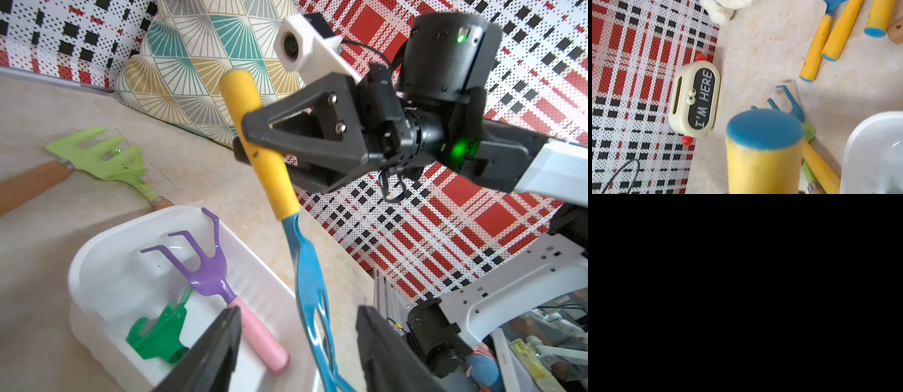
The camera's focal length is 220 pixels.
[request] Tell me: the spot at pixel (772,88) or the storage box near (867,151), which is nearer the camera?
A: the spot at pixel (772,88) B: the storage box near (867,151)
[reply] B
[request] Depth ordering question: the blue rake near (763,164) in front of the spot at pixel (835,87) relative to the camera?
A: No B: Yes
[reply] B
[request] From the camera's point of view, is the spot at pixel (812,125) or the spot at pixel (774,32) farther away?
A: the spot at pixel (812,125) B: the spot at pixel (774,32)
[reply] B
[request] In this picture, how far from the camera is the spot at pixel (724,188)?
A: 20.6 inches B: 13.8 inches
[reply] A
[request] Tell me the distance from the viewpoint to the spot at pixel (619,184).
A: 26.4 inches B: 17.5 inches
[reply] A
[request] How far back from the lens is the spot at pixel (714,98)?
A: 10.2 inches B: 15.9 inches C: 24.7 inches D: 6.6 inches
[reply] C
